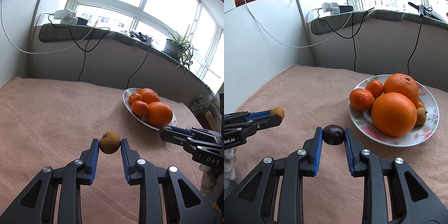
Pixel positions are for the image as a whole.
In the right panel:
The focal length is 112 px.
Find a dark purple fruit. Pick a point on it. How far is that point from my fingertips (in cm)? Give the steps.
Where the fingertips would meet: pixel (332, 133), depth ≈ 12.9 cm
Dark purple fruit: pixel (333, 134), depth ≈ 11.2 cm
Forward = object depth - fingertip depth = 11.2 - 12.9 = -1.7 cm
Right of the fingertips ≈ 0.0 cm
Down from the fingertips ≈ -0.3 cm
Total distance = √(forward² + right² + down²) = √((-1.7)² + 0.0² + (-0.3)²) = 1.7 cm
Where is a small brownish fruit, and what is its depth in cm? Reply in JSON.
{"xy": [420, 116], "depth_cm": 14.0}
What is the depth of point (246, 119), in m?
0.15
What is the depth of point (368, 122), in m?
0.18
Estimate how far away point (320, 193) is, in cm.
12.1
